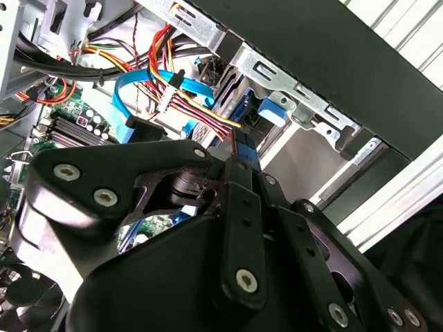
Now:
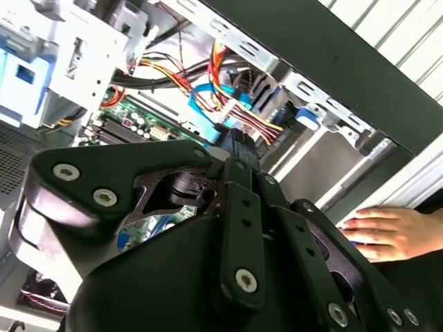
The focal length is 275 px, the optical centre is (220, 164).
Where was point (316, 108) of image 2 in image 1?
[283, 99]
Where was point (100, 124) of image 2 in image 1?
[48, 122]
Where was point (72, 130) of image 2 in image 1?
[21, 130]
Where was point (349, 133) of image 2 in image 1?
[328, 131]
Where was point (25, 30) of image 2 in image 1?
out of view
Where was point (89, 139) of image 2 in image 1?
[40, 140]
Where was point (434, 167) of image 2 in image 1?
[432, 172]
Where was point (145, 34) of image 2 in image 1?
[85, 14]
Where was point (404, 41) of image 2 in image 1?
[398, 28]
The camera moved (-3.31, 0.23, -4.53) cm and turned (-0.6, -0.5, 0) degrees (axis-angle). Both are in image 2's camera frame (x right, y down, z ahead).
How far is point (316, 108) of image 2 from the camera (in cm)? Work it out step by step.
Match in image 1: (283, 99)
Lens distortion: small
Without the rotation = (283, 99) rotated by (0.6, 0.5, 0) degrees = (286, 96)
Parallax in x = 286 - 316 = -30 px
Pixels from centre = 286 - 220 = 66 px
Depth = (focal length * move right - pixels from centre * move ahead) / parallax = (275 * (-3.31) - 66 * (-4.53)) / (-30) = (-910.25 - (-298.98)) / (-30) = -611.27 / (-30) = 20.4 cm
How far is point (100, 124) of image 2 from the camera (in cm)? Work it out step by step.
Match in image 1: (48, 122)
Lens distortion: small
Without the rotation = (48, 122) rotated by (0.6, 0.5, 0) degrees = (51, 119)
Parallax in x = 51 - 100 = -49 px
Pixels from centre = 51 - 220 = -169 px
Depth = (focal length * move right - pixels from centre * move ahead) / parallax = (275 * (-3.31) - (-169) * (-4.53)) / (-49) = (-910.25 - 765.57) / (-49) = -1675.82 / (-49) = 34.2 cm
